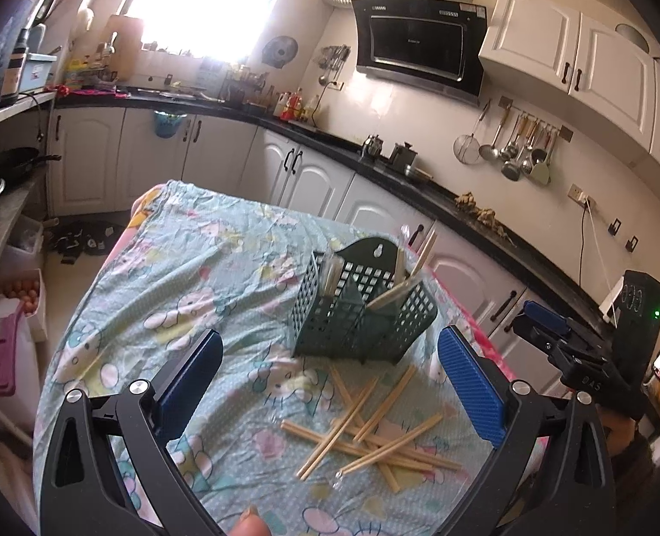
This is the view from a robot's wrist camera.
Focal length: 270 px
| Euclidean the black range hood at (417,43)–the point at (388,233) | 116.6 cm |
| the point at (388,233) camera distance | 98.5 cm |
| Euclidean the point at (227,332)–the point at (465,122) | 149.8 cm |
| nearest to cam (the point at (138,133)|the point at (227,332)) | the point at (227,332) |
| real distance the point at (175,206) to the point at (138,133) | 94.6 cm |
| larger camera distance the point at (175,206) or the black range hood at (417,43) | the black range hood at (417,43) |
